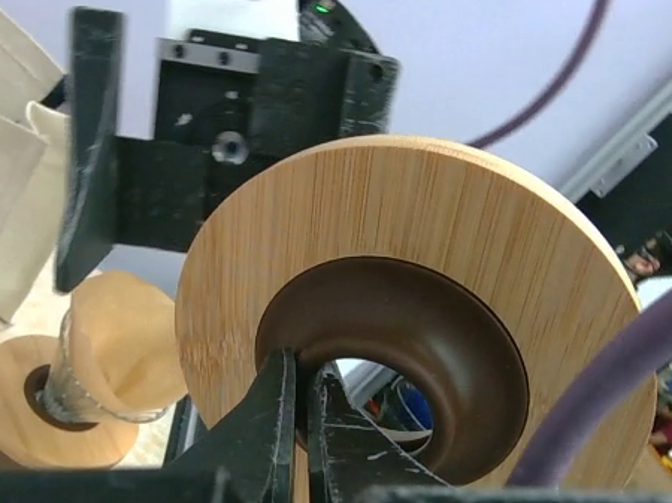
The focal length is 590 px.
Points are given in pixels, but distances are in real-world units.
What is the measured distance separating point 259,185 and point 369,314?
0.038m

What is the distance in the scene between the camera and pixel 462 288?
0.418 feet

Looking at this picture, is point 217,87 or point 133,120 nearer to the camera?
point 217,87

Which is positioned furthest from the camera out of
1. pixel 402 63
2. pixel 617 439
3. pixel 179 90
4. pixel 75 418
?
pixel 402 63

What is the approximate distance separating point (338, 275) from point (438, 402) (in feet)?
0.117

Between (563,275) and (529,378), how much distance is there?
0.024 metres

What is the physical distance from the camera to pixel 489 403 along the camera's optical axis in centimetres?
12.7

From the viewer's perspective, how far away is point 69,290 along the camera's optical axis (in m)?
0.199

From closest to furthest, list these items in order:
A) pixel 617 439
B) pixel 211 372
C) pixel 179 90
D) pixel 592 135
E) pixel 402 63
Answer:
pixel 617 439, pixel 211 372, pixel 179 90, pixel 402 63, pixel 592 135

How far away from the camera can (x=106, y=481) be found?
1.27 inches

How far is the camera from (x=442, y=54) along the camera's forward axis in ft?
2.553

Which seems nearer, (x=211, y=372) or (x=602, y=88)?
(x=211, y=372)

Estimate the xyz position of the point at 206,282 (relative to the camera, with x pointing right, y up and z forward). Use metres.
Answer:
(-0.032, -0.008, 0.141)

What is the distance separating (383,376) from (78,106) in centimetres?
74.3

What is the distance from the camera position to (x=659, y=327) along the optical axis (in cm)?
7.5

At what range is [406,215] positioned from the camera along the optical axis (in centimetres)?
12.6

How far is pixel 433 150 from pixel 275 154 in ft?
0.506

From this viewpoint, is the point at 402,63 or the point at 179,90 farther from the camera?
the point at 402,63

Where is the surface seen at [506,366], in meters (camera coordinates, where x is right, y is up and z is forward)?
(0.037, -0.025, 0.127)

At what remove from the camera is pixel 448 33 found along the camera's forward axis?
0.767 metres

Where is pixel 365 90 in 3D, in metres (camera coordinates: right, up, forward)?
(0.012, 0.068, 0.252)

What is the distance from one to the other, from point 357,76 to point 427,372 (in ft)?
0.522

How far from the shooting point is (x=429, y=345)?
12.7cm
